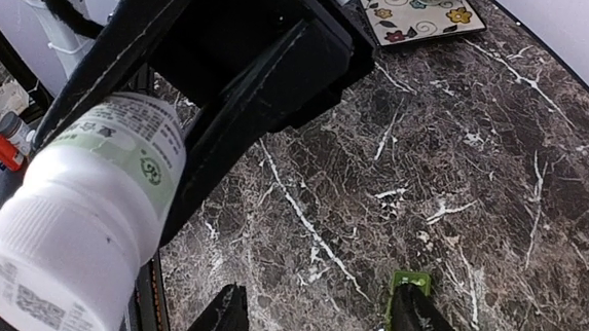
<question>Would the white cap at (66, 272) sit on the left once the photo is rotated through 180 degrees?</question>
<answer>No</answer>
<question>If the camera turned toward the bottle at (84, 219) and badly overshot, from which edge of the view would the bottle at (84, 219) leave, left or right?</question>
<answer>Right</answer>
<question>Should the camera pan left to bring the bottle at (84, 219) to the centre of the shot?</question>
<answer>Yes</answer>
